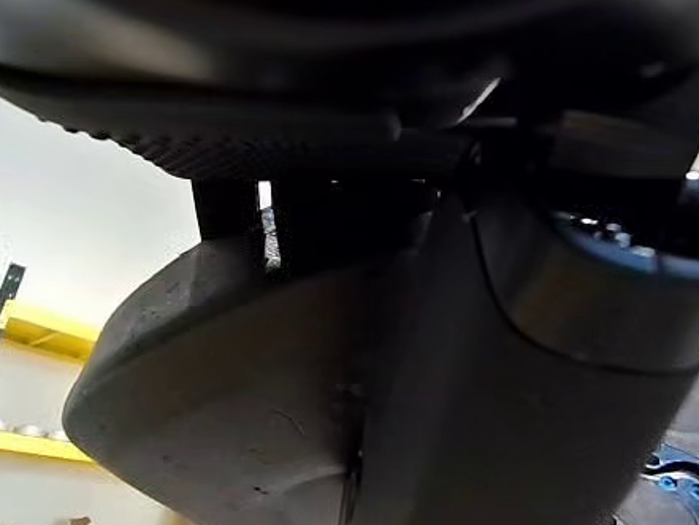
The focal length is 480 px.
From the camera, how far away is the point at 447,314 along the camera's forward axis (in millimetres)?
70

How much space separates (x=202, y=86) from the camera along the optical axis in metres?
0.062

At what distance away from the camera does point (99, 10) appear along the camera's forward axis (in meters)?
0.054

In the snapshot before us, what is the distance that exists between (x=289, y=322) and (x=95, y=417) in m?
0.053

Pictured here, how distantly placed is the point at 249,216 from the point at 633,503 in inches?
5.54

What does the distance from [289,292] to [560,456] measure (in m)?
0.049

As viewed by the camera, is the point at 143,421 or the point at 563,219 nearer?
the point at 563,219

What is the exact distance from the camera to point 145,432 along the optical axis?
0.343ft

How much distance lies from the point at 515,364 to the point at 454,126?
0.032 metres

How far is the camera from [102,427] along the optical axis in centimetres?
10.5

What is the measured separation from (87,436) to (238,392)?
1.59 inches

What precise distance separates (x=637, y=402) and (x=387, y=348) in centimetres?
3.8

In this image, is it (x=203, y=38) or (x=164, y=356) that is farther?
(x=164, y=356)

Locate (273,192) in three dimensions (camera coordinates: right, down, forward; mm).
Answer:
(-14, -13, 88)

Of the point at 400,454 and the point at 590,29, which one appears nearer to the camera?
the point at 590,29

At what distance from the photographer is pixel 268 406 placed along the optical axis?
3.80 inches

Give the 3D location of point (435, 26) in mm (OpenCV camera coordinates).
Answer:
(9, -26, 53)

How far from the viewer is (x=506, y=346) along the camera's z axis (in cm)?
6.2

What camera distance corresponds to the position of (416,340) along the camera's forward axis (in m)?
0.077

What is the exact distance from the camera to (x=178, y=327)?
9.3 cm

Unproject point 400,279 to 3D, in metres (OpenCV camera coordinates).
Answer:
(0.008, 0.003, 0.080)
